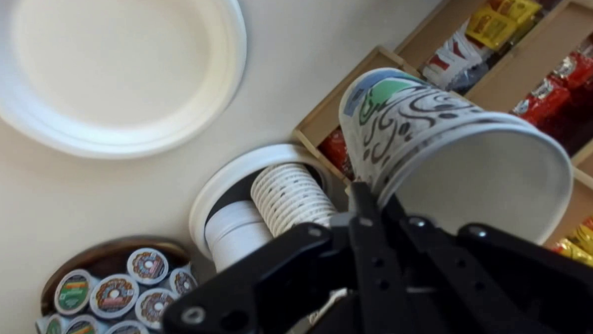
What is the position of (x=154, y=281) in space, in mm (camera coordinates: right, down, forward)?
(-174, 141, 451)

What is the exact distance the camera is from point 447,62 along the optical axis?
1.514 feet

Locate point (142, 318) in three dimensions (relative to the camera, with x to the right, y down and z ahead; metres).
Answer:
(-0.170, 0.167, 0.406)

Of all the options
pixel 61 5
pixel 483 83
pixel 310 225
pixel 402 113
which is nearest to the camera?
pixel 310 225

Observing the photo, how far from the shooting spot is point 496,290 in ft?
0.28

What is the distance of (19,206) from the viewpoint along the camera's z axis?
0.39 m

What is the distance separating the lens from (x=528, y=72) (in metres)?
0.39

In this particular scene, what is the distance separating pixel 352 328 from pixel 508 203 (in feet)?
0.44

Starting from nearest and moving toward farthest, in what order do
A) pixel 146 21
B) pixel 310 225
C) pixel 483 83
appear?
pixel 310 225, pixel 146 21, pixel 483 83

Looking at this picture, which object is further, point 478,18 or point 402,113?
point 478,18

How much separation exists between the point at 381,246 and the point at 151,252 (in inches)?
17.11

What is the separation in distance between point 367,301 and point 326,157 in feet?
1.35

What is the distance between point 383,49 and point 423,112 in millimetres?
349

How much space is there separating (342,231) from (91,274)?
0.42 meters

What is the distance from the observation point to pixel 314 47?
0.44 metres

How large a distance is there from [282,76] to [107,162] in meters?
0.22

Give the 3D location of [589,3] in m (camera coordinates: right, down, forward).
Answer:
(0.311, -0.173, 0.384)

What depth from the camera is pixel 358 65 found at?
0.49 m

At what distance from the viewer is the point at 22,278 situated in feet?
1.47

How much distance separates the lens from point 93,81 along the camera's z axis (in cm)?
34.7

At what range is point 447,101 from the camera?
168 mm

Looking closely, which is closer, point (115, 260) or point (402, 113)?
point (402, 113)

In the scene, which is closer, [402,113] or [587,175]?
[402,113]
